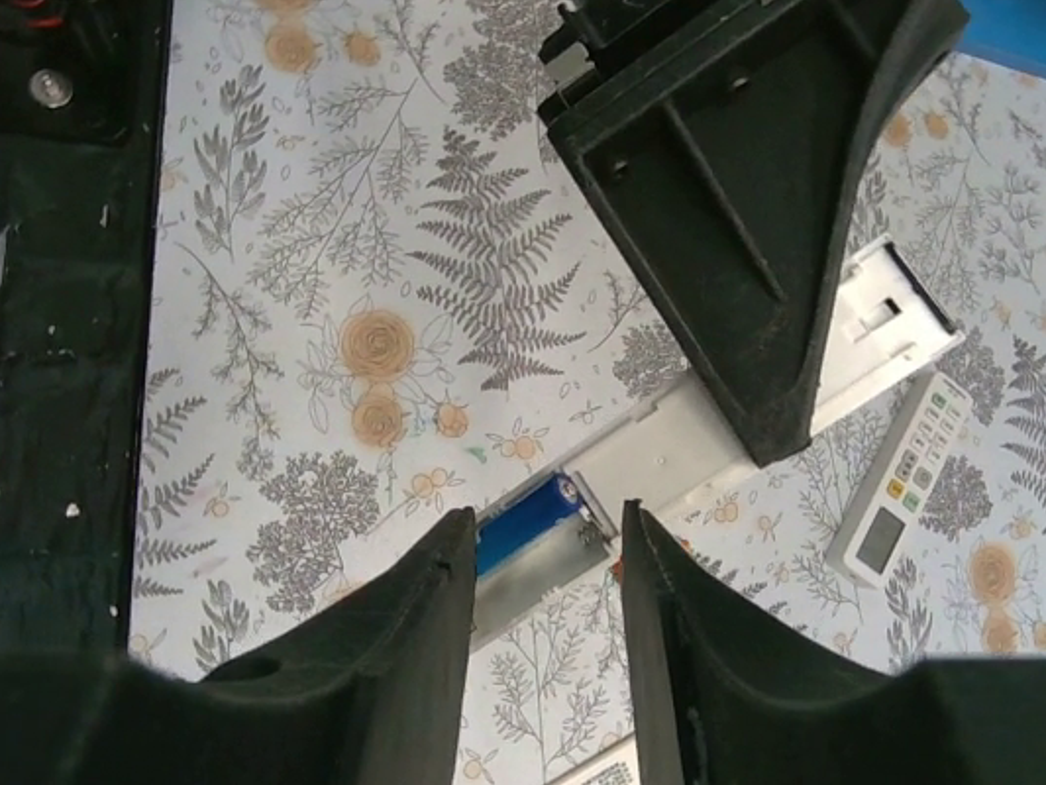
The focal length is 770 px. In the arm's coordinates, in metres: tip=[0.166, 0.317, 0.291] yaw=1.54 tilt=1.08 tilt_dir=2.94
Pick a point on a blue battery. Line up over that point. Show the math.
Blue battery: at (552, 503)
Going straight down, the gripper lands at: (502, 531)
Offset right in the picture ≈ 0.011 m
Offset up in the picture ≈ 0.006 m
Picture right, in the arm's axes = (cos(yaw), sin(yaw)) = (cos(1.54), sin(1.54)) = (0.031, 1.000)
Picture up, in the arm's axes = (-sin(yaw), cos(yaw)) = (-1.000, 0.031)
Move = offset right * picture right + offset up * picture up = 0.011 * (0.031, 1.000) + 0.006 * (-1.000, 0.031) = (-0.006, 0.011) m
New position = tip + move = (0.166, 0.317) + (-0.006, 0.011) = (0.160, 0.328) m
Length of the move = sqrt((-0.006)^2 + 0.011^2) = 0.013 m
Lined up before moving (within 0.02 m)? 0.013 < 0.02, so yes
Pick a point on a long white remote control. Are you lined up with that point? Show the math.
Long white remote control: at (884, 513)
Going straight down, the gripper lands at: (502, 531)
Offset right in the picture ≈ 0.288 m
Offset up in the picture ≈ 0.022 m
Picture right, in the arm's axes = (cos(yaw), sin(yaw)) = (cos(1.54), sin(1.54)) = (0.031, 1.000)
Picture up, in the arm's axes = (-sin(yaw), cos(yaw)) = (-1.000, 0.031)
Move = offset right * picture right + offset up * picture up = 0.288 * (0.031, 1.000) + 0.022 * (-1.000, 0.031) = (-0.013, 0.289) m
New position = tip + move = (0.166, 0.317) + (-0.013, 0.289) = (0.153, 0.606) m
Length of the move = sqrt((-0.013)^2 + 0.289^2) = 0.289 m
Lined up (within 0.02 m)? 0.289 >= 0.02, so no
